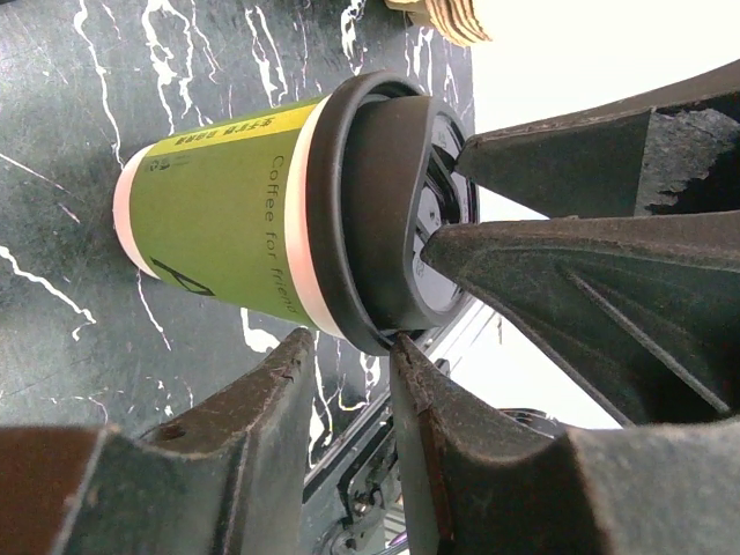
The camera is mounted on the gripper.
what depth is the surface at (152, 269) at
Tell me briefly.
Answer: Looks like 19.0 cm.
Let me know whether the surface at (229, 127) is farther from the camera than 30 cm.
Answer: no
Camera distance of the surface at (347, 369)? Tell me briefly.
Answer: Approximately 35.5 cm.
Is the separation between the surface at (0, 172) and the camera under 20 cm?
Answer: yes
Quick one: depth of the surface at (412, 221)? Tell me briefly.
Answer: Maybe 12.9 cm.
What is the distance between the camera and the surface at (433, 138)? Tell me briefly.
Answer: Approximately 14.6 cm.
